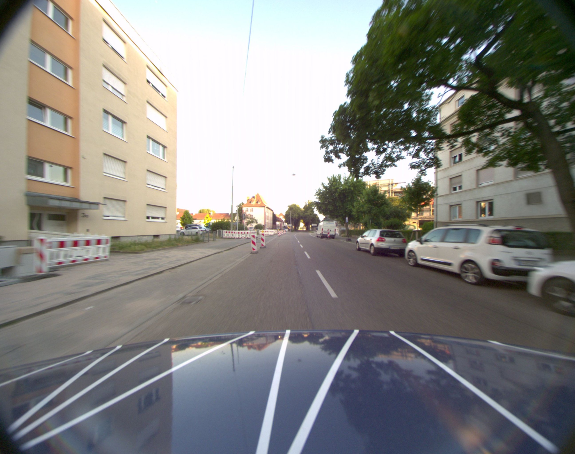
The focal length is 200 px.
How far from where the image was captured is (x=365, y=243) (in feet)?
39.5

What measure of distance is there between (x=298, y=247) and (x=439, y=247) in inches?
459

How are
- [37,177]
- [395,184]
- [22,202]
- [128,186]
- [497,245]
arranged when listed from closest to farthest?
[497,245] < [22,202] < [37,177] < [128,186] < [395,184]

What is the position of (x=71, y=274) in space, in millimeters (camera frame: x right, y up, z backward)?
(-7645, -1584, -7114)

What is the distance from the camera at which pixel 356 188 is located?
32.3 metres

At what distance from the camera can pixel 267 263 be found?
9.72m

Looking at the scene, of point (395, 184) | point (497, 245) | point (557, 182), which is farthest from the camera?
point (395, 184)

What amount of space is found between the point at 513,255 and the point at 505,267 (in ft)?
1.08

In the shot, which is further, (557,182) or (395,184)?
(395,184)

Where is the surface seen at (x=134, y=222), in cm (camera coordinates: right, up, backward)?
(-1140, 51, -1491)

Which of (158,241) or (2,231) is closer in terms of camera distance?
(2,231)

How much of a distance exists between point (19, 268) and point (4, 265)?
1.22 ft

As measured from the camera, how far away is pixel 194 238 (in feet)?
63.7

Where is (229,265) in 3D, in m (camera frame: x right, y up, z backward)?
(-2.78, -1.68, -9.43)

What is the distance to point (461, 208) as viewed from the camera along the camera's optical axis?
21314mm

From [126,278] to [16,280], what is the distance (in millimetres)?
2754

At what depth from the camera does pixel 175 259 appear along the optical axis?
10164mm

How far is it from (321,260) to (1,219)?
13.8 m

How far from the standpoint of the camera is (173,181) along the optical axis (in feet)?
63.9

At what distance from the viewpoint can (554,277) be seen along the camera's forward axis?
11.8 ft

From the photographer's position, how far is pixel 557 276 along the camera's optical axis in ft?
11.7

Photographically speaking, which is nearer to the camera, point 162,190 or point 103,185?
point 103,185

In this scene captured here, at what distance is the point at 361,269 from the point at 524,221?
16.9 meters
